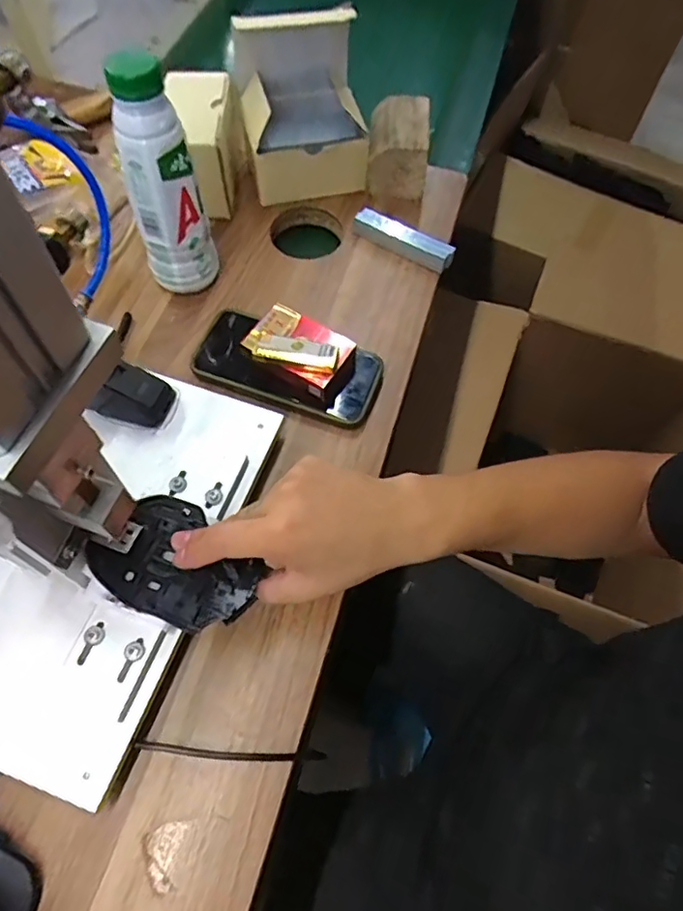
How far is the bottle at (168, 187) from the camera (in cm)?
49.2
